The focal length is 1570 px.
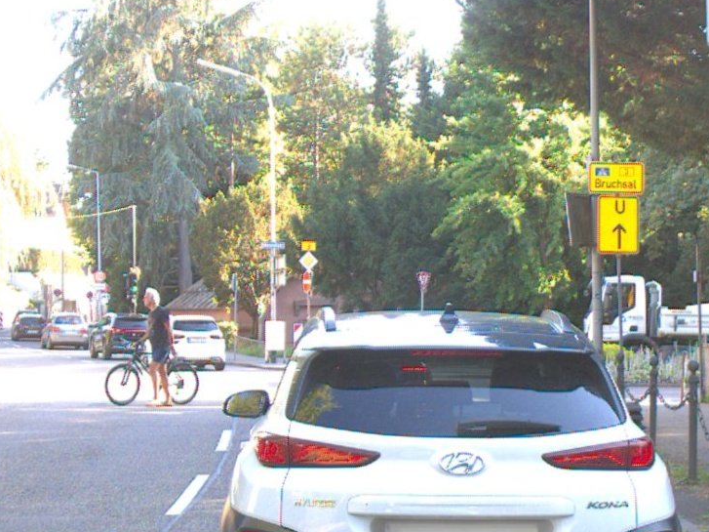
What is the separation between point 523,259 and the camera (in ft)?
188

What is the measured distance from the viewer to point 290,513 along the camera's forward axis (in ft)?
17.9

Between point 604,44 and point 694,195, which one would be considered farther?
point 694,195

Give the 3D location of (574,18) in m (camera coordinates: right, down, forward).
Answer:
(3.20, -3.43, 22.93)

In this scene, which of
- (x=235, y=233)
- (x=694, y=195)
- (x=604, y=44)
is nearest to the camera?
(x=604, y=44)

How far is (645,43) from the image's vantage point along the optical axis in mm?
22593

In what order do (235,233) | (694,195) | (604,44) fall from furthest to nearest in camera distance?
1. (235,233)
2. (694,195)
3. (604,44)

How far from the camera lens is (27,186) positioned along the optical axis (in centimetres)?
3492

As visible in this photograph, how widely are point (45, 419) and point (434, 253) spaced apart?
3838 cm

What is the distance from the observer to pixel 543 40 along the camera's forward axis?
23.7 metres

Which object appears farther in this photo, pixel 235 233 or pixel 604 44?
pixel 235 233

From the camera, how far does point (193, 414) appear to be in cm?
2411

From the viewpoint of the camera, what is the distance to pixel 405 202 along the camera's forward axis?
5933cm

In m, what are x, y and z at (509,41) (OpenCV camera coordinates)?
(2.45, -3.37, 24.88)

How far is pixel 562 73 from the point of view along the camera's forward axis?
24.4 metres

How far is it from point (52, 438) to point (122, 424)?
2059mm

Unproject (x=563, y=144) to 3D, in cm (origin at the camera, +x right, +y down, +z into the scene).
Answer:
(751, -414, 5660)

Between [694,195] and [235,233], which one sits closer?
[694,195]

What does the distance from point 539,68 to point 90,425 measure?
28.9ft

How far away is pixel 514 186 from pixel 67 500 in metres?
45.5

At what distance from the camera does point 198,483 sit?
14.5 metres

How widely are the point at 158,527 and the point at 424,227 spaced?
47.9 metres

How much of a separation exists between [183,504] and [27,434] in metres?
7.92
